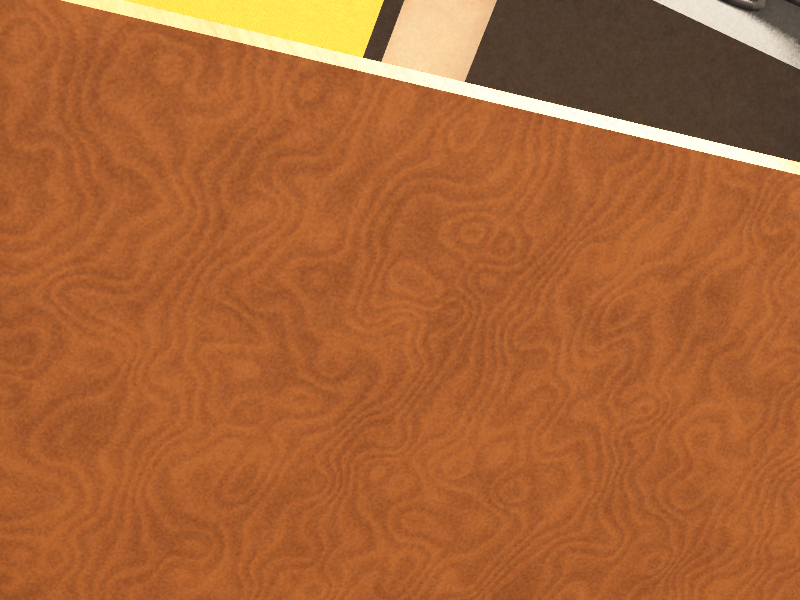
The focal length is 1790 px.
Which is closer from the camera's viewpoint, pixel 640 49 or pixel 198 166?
pixel 198 166

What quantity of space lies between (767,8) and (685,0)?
88mm

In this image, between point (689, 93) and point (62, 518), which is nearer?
point (62, 518)

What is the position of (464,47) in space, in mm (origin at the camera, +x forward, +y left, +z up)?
(1105, -40, 156)

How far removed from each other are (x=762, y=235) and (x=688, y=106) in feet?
0.34

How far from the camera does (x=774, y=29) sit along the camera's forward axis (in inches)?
42.69

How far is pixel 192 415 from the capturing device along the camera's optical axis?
3.067ft

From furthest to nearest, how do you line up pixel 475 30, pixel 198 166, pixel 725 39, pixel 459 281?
pixel 475 30 > pixel 725 39 > pixel 459 281 > pixel 198 166

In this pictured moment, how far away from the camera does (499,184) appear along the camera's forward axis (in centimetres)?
91.5

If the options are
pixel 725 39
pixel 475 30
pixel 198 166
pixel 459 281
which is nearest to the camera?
pixel 198 166

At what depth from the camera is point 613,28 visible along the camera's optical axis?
3.445 feet

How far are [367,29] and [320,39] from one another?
305 millimetres

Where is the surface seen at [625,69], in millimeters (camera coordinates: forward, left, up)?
(1054, -133, 136)

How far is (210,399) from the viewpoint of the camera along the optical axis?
0.93m

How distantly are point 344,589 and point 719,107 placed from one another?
0.35m

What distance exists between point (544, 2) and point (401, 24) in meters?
0.10

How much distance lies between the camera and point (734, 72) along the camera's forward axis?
3.377ft

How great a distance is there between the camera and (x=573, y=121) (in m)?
0.91

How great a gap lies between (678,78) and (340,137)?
0.852ft

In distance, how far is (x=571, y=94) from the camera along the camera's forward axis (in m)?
1.07

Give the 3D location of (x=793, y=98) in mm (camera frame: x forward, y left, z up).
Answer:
(1020, -225, 115)

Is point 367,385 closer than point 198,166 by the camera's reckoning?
No

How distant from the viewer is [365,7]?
5986mm
